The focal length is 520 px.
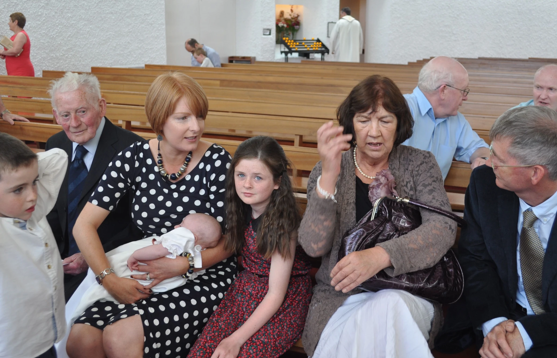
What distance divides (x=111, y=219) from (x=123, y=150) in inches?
12.2

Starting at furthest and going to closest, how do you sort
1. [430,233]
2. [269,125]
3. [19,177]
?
[269,125] > [430,233] > [19,177]

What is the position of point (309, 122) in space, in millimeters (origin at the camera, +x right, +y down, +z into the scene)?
(183, -338, 3103)

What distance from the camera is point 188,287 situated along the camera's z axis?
6.08 feet

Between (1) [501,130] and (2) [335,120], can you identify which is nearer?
(1) [501,130]

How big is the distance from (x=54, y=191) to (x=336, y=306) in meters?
0.95

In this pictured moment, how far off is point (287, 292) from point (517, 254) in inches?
30.8

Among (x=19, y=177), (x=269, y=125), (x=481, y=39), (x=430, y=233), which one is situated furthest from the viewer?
(x=481, y=39)

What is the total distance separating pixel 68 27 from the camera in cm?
837

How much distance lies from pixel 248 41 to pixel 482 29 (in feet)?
18.6

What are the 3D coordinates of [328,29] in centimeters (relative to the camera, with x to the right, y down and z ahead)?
(111, -329, 1142)

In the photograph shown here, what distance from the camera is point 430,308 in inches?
64.7

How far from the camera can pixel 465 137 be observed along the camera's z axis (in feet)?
8.96

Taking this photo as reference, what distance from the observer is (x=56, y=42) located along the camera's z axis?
27.2 feet

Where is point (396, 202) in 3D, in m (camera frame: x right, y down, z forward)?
(0.38, 0.08, 1.68)

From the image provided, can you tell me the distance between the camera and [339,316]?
1.66 m

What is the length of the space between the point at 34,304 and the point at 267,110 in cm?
237

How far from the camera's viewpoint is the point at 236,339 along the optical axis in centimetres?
167

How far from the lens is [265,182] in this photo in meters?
1.77

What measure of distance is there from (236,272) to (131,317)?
449 mm

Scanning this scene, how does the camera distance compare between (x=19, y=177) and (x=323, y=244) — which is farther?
(x=323, y=244)

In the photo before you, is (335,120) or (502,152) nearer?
(502,152)

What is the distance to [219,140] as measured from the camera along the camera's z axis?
269 centimetres
